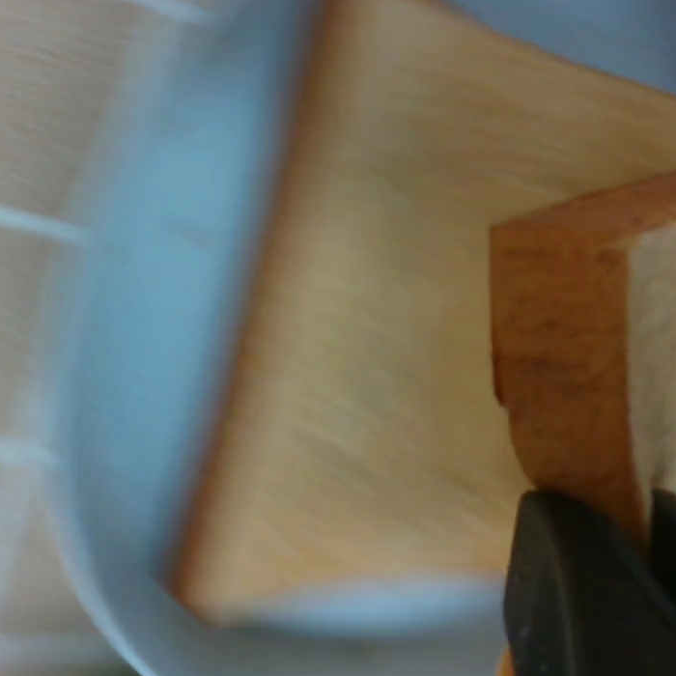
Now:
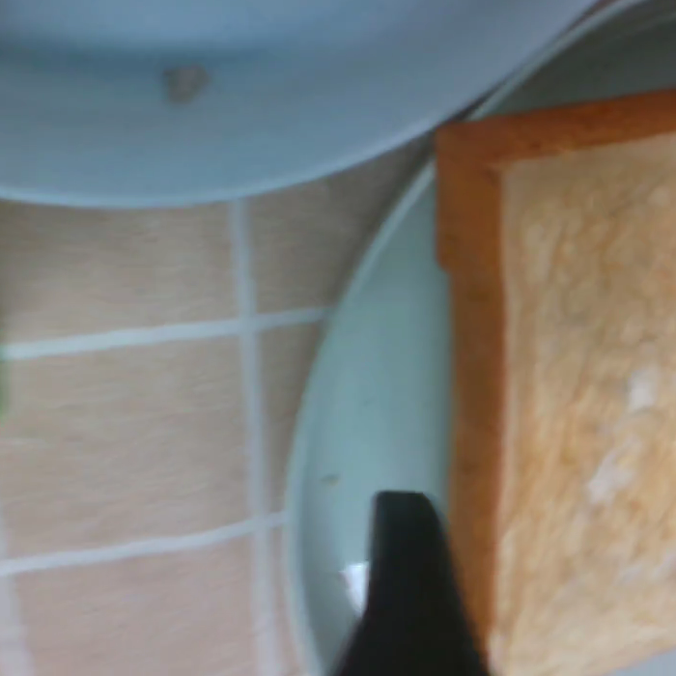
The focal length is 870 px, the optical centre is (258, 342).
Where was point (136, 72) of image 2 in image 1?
[347, 655]
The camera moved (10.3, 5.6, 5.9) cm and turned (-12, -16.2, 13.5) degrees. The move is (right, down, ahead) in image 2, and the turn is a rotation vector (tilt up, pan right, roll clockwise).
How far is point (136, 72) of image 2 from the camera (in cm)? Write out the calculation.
Match in image 1: (347, 655)
Lens distortion: small
Without the rotation = (347, 655) rotated by (12, 16.2, -13.5) degrees = (651, 419)
Parallax in x = 651 − 136 = 515 px
Pixels from centre = 651 − 258 = 393 px
Depth = (focal length × move right − pixels from centre × move ahead) ÷ parallax = (870 × 10.3 − 393 × 5.9) ÷ 515 = (8961 − 2318.7) ÷ 515 = 6642.3 ÷ 515 = 12.9 cm
